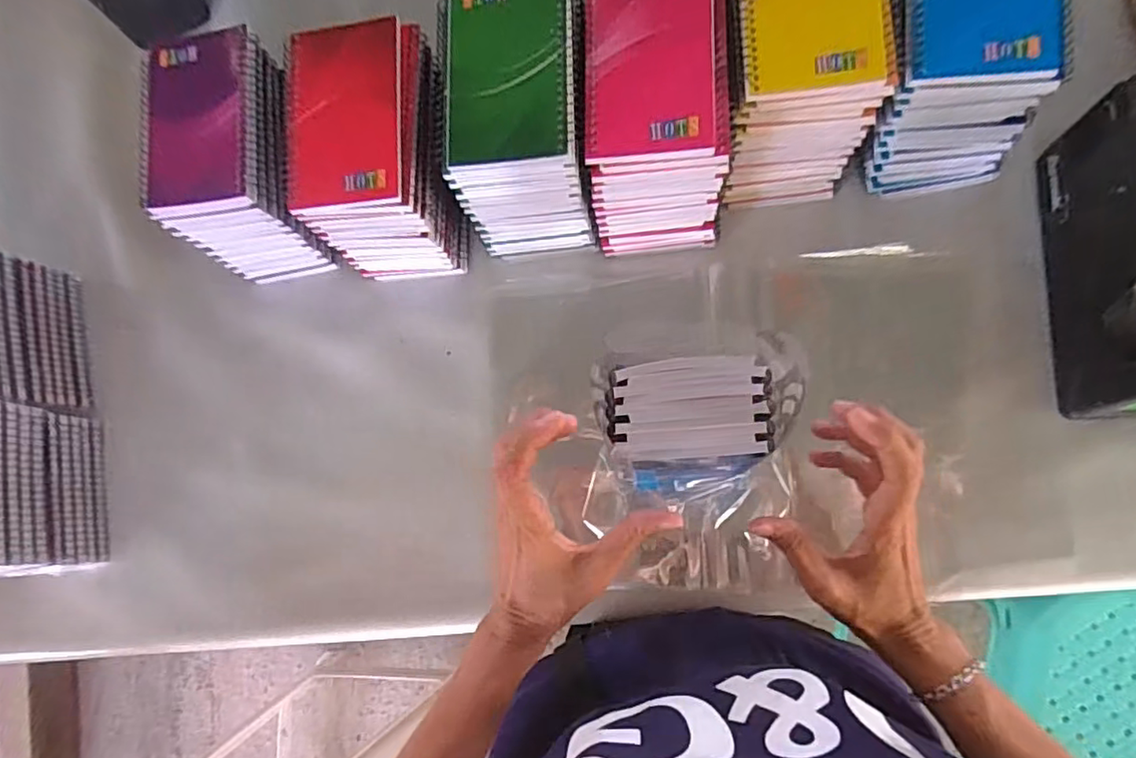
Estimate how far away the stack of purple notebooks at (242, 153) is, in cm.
48.9
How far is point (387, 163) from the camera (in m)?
0.426
